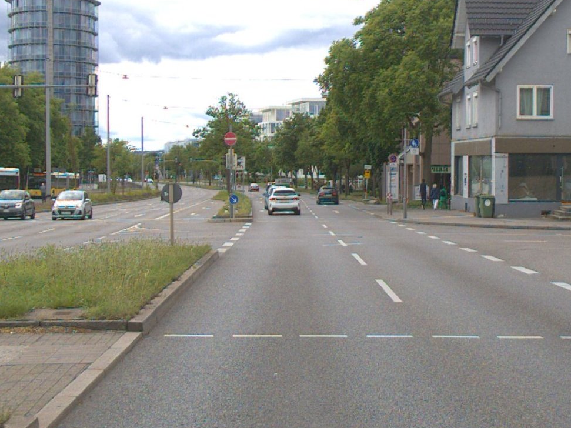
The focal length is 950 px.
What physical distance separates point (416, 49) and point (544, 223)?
77.5 feet

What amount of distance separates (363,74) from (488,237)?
3777cm

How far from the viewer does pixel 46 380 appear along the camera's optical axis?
737cm

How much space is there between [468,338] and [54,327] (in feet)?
13.8

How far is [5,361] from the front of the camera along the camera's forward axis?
8178 millimetres

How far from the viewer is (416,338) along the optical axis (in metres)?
9.87

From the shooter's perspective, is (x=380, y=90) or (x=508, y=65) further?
(x=380, y=90)

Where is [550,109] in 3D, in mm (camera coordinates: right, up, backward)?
(12276, 4627, -43406)

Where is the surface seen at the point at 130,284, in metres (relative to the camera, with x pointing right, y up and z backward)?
(-1.80, -0.78, -11.13)

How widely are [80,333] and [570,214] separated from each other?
1401 inches

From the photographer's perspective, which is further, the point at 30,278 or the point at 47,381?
the point at 30,278

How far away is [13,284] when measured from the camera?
11537 millimetres

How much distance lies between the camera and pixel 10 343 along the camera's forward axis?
9.12 m

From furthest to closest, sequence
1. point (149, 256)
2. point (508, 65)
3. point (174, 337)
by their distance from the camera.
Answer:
1. point (508, 65)
2. point (149, 256)
3. point (174, 337)

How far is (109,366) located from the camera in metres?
7.85

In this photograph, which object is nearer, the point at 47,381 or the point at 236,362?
the point at 47,381

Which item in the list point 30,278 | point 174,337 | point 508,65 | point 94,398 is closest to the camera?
point 94,398

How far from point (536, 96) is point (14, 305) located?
1447 inches

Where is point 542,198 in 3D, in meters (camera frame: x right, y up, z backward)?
(11.92, 0.69, -43.69)

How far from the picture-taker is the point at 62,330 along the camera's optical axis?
9.79m

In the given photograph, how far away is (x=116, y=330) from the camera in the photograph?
9842 mm

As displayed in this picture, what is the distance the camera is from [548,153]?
43.6 metres

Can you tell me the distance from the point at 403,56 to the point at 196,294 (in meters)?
48.9
